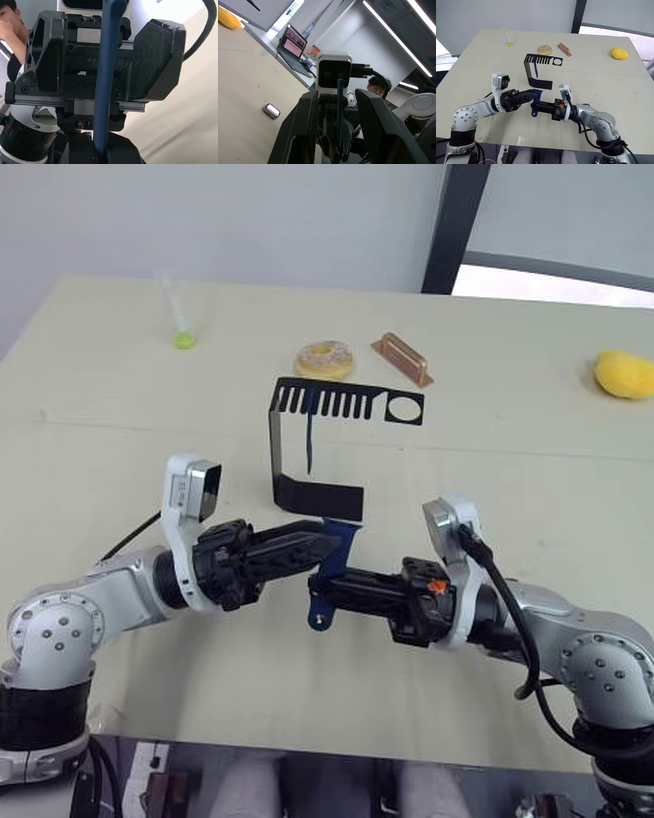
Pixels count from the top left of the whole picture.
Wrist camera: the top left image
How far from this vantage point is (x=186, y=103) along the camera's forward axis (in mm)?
366

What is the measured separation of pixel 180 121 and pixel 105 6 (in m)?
0.290

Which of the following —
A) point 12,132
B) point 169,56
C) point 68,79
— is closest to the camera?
point 169,56

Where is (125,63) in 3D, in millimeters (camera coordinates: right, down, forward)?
(8, -9, 139)

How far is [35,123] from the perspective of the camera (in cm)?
25.9

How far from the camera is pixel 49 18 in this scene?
0.117 metres

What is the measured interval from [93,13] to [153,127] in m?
0.240

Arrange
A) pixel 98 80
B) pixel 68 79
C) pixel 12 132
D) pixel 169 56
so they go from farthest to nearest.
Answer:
pixel 12 132 > pixel 68 79 > pixel 169 56 > pixel 98 80

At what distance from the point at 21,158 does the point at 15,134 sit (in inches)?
1.21

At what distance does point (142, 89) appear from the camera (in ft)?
0.408

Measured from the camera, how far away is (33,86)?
0.140 meters

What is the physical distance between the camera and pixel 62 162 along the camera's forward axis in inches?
2.81

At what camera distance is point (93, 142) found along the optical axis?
0.078m

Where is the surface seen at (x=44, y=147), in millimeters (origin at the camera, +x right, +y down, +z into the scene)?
(-70, 72, 283)

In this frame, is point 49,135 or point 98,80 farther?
point 49,135

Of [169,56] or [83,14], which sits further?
[83,14]

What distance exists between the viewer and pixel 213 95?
0.347m

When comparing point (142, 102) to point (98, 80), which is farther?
point (142, 102)

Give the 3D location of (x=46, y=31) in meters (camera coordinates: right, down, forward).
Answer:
(-0.026, -0.021, 0.113)

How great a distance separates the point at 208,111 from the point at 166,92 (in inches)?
8.95

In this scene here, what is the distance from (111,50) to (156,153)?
0.880ft

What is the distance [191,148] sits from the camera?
0.958ft
